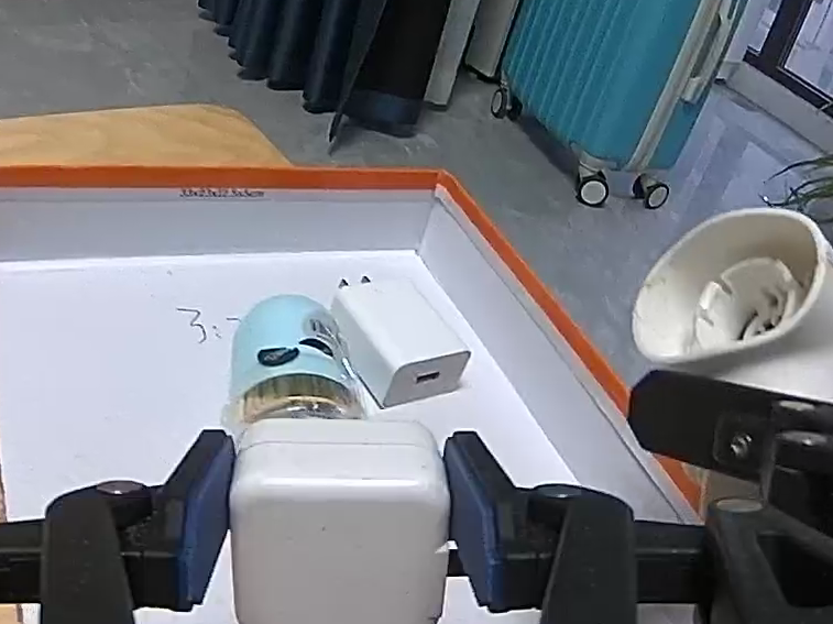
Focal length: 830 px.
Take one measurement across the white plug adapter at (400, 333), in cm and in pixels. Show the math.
Physical size ≈ 5.7 cm
Endpoints: (379, 279), (427, 398)
Apparent size = √((427 - 379)² + (398 - 279)²) = 128 px
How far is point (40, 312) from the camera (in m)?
0.334
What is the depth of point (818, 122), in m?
2.309
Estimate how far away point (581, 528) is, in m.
0.093
